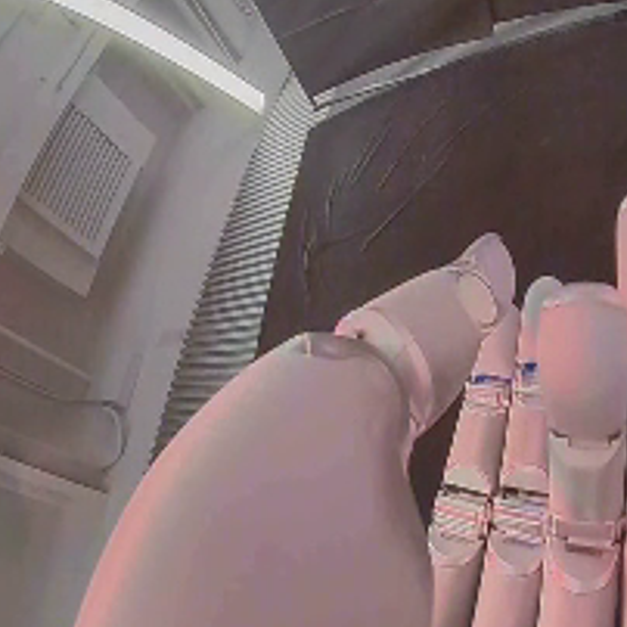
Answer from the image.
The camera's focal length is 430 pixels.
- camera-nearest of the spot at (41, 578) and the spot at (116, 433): The spot at (41, 578).
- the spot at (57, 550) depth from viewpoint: 1.49 meters.
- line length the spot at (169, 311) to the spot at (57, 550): 0.98 meters.
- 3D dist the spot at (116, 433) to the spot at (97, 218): 0.80 meters.
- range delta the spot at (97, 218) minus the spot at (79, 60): 0.38 meters.
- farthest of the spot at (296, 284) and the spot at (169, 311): The spot at (169, 311).
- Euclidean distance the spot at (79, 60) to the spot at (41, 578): 1.65 meters.
